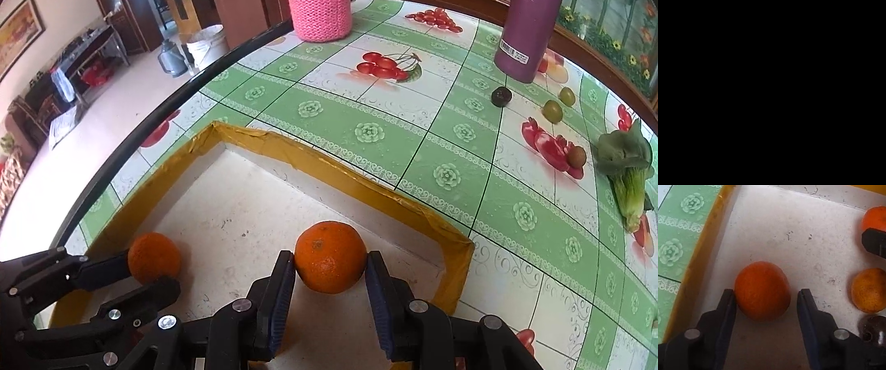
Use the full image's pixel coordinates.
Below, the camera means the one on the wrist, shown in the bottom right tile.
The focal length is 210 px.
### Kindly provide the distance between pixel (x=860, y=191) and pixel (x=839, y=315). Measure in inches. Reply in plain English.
Roughly 4.2 in.

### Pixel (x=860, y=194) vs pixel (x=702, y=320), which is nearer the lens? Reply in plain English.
That would be pixel (x=702, y=320).

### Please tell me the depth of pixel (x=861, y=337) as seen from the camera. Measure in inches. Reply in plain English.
The camera is 5.4 in from pixel (x=861, y=337).

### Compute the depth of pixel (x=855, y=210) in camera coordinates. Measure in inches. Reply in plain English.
I'd estimate 6.9 in.

